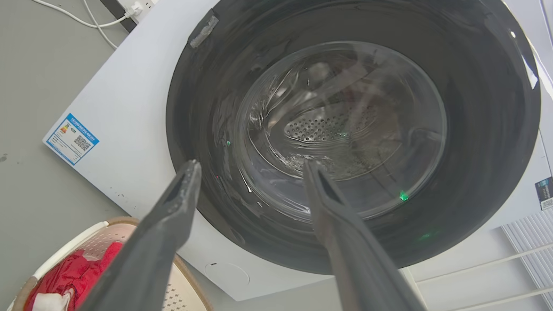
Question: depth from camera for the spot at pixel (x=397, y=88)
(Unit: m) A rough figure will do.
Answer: 0.37

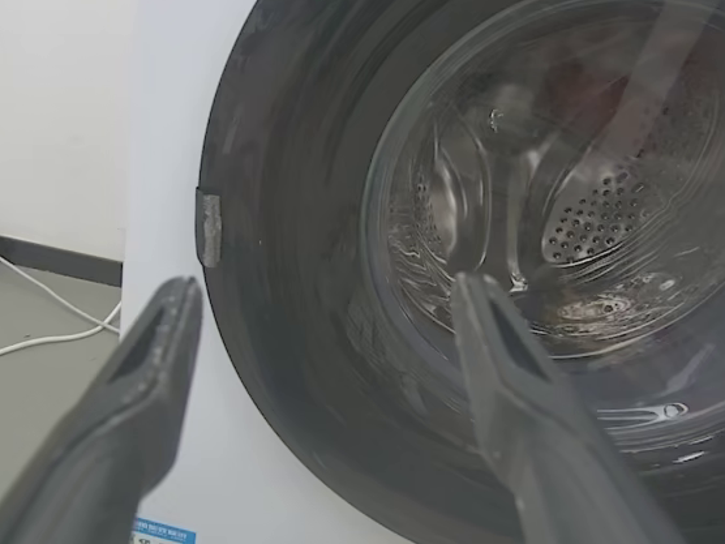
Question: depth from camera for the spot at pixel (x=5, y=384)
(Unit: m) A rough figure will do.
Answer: 0.90

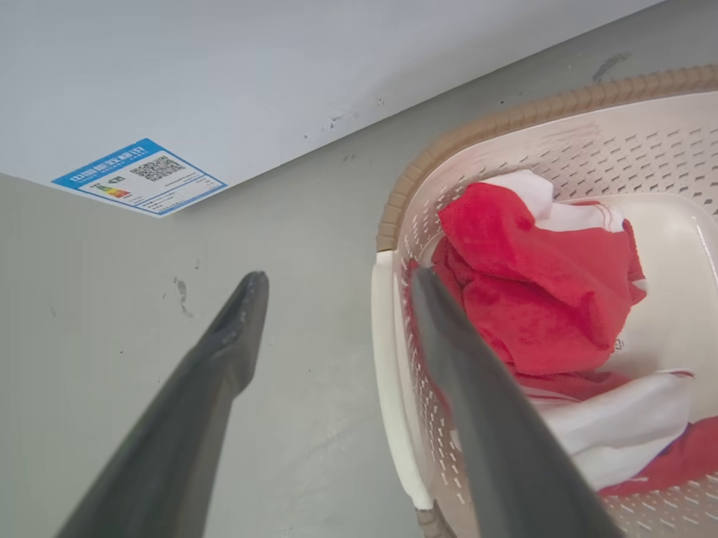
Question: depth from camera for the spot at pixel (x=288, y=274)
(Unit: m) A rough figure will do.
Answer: 0.37

